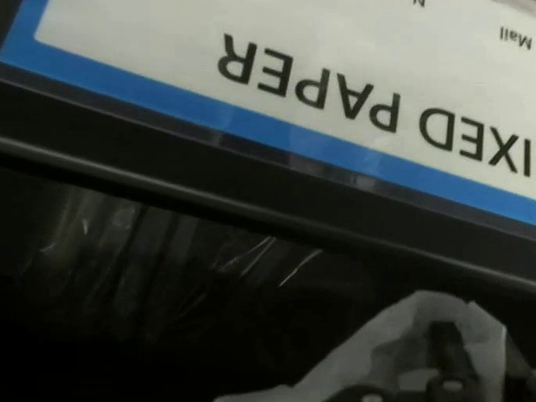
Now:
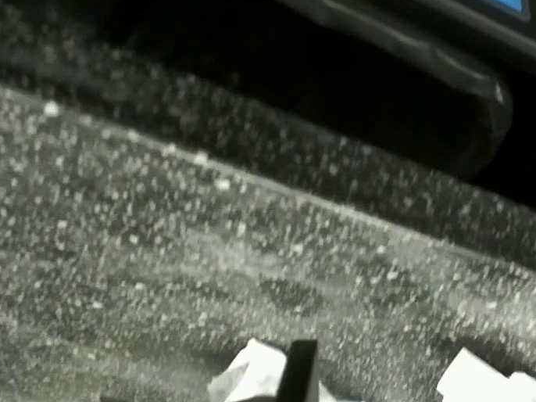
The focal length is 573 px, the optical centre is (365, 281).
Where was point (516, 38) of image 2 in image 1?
out of view
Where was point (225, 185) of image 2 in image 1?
out of view
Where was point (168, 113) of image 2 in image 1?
out of view
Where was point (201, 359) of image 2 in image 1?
out of view
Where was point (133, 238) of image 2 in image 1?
out of view
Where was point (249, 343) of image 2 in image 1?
out of view
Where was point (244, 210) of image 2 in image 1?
out of view
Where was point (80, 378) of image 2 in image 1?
out of view
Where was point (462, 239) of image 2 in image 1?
out of view
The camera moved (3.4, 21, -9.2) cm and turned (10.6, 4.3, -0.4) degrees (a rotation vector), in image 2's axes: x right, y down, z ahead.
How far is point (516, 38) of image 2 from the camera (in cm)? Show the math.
In image 1: out of view, so can't triangulate
Depth ≈ 33.6 cm
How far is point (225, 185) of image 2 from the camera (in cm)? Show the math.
In image 1: out of view, so can't triangulate
Depth ≈ 19.5 cm
